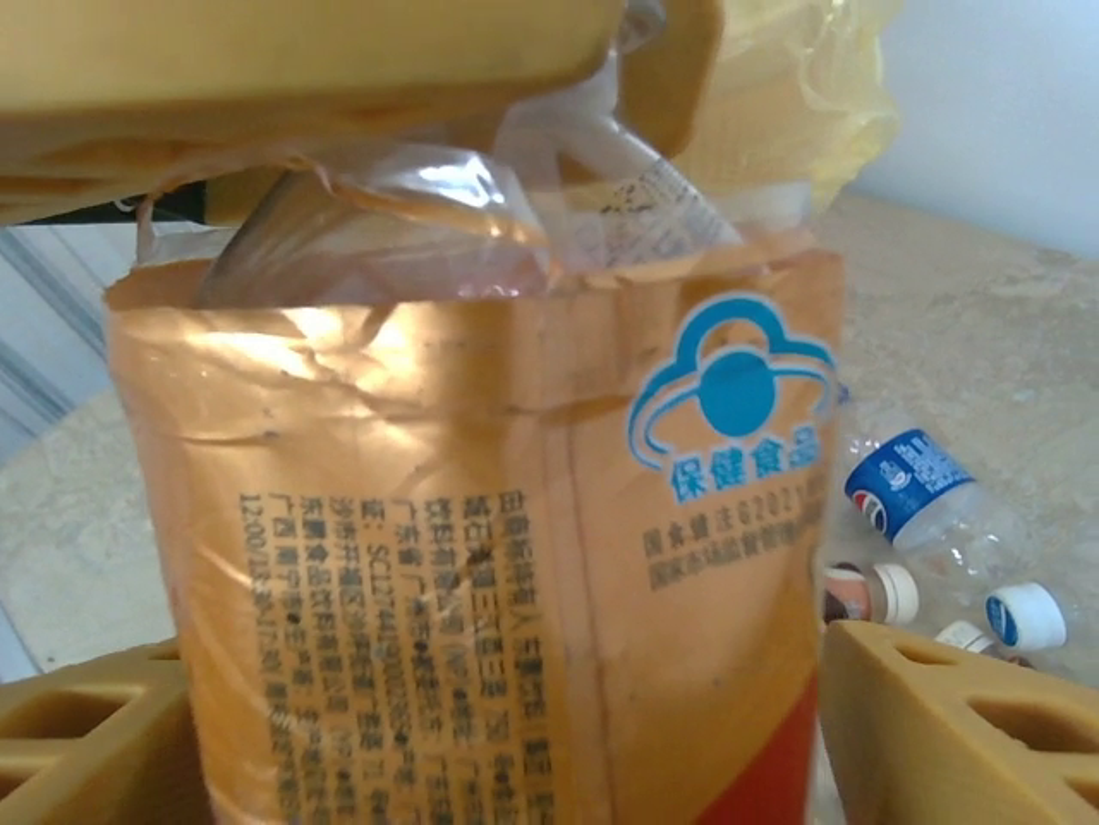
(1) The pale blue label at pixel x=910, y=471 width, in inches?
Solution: 2.1 in.
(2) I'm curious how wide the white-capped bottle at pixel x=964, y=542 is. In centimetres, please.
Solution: 5.5 cm.
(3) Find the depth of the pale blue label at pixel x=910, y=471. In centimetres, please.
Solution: 36.6 cm.
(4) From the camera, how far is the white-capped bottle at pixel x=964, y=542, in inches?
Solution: 13.8 in.
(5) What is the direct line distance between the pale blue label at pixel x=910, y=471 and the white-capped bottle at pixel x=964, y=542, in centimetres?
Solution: 4.3 cm.
